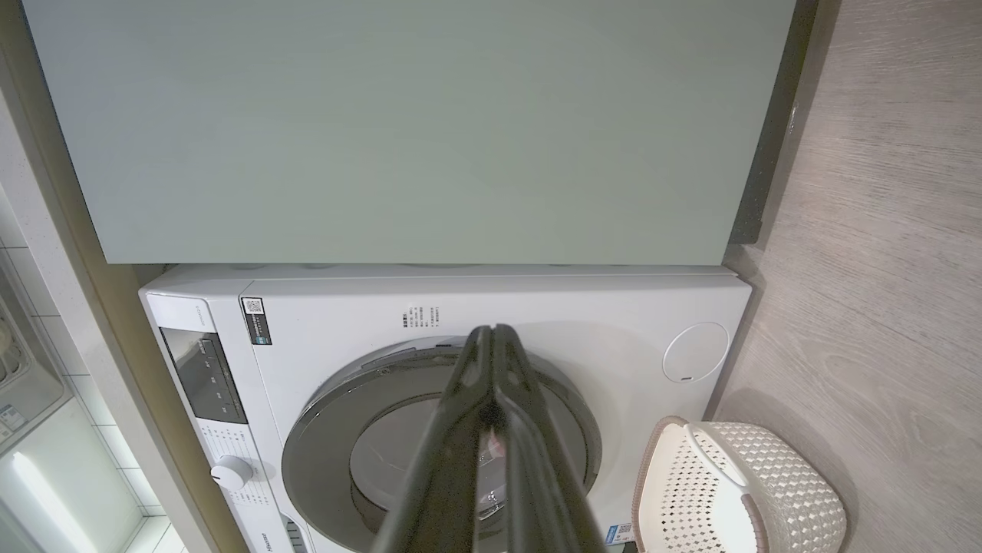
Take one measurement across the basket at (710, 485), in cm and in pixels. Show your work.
Real size ≈ 28.1 cm
Edges: (636, 485), (828, 485)
Size in pixels = 828 − 636 = 192 px
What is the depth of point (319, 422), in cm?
52.1
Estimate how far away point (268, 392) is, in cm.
53.2
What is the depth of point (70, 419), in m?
1.03
